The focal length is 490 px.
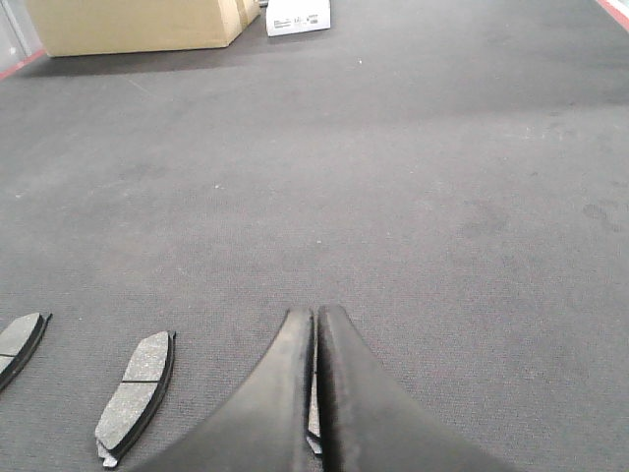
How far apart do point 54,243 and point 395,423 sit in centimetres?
58.8

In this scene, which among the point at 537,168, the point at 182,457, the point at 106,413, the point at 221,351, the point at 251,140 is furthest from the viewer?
the point at 251,140

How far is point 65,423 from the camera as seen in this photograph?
0.381 m

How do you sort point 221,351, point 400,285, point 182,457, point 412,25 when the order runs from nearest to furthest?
point 182,457
point 221,351
point 400,285
point 412,25

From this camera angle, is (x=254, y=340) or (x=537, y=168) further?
(x=537, y=168)

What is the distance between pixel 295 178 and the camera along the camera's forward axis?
0.611m

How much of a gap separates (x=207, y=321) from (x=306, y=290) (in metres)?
0.094

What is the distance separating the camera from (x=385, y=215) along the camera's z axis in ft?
1.727

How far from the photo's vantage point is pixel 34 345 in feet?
1.455

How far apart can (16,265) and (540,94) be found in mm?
709

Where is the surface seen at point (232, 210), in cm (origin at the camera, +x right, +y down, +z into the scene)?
(-9.5, -1.1, 57.4)

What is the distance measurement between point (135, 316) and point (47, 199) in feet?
0.960

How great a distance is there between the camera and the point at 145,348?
415mm

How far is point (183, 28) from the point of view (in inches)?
41.45

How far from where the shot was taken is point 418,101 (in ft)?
2.414

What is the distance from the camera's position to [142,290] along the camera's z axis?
1.593 ft

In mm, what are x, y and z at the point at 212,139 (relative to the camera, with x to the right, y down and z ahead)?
(-149, -121, 727)

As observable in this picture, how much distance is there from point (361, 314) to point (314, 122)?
381mm

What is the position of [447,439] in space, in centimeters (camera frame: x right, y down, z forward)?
(1.9, 3.1, 6.9)

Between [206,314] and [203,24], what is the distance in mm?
787

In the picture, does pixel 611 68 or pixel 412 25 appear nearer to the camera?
pixel 611 68

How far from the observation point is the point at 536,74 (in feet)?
2.473

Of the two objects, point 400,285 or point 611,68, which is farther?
point 611,68
